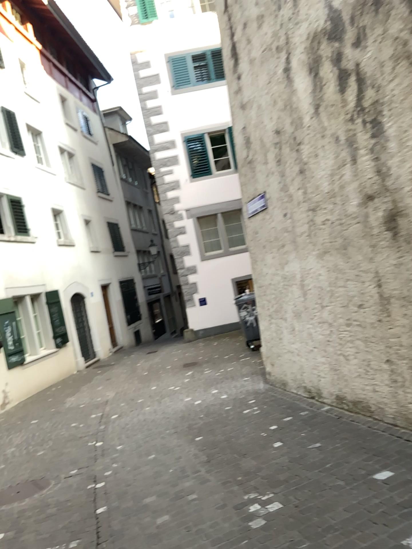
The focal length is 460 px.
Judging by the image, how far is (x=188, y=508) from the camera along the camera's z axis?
3391 mm

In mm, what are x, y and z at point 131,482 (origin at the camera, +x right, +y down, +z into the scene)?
(-685, 1981, 4262)

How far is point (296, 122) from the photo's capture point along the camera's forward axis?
4688 mm

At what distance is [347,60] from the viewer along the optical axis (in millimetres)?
3633

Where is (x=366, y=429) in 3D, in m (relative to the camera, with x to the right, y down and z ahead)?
(1.39, 1.38, 3.96)

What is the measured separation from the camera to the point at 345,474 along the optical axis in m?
3.20

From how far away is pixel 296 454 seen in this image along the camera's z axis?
12.5ft

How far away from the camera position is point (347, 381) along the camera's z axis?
447cm

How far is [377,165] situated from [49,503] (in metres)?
4.09

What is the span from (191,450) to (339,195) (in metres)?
2.92

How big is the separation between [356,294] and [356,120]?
4.81ft

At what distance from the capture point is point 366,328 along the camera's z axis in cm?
398

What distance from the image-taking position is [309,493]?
307cm

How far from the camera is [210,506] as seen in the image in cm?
331

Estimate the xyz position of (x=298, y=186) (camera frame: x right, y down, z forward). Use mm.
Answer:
(980, -861, 4840)

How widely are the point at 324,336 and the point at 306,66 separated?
2.68m

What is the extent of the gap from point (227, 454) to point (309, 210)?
251cm
